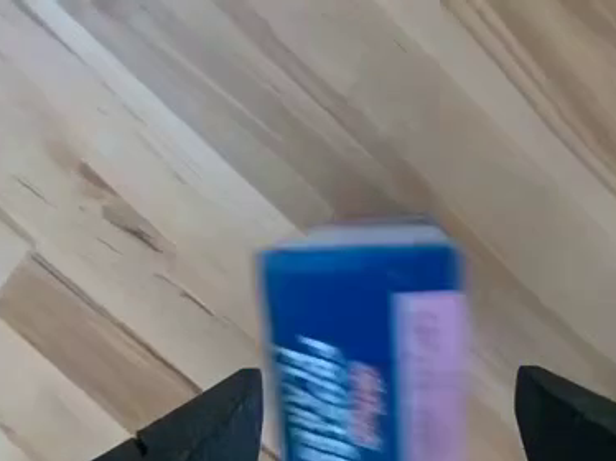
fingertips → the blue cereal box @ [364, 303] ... 2 cm
